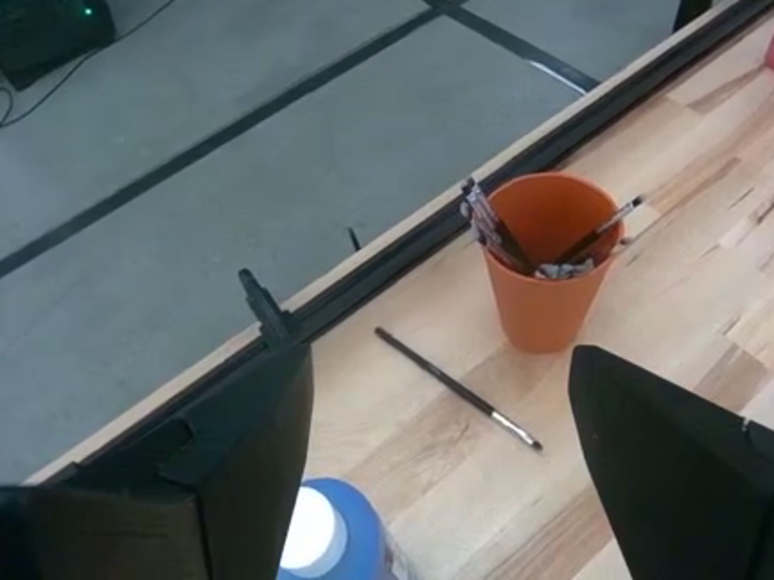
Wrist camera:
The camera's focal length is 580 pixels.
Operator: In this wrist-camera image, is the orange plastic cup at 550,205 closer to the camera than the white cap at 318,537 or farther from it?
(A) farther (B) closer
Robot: A
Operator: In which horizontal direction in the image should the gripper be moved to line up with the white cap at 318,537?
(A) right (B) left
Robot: B
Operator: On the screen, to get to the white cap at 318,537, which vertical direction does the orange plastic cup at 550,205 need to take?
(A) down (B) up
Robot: A
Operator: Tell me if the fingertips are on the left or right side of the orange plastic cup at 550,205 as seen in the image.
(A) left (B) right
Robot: A
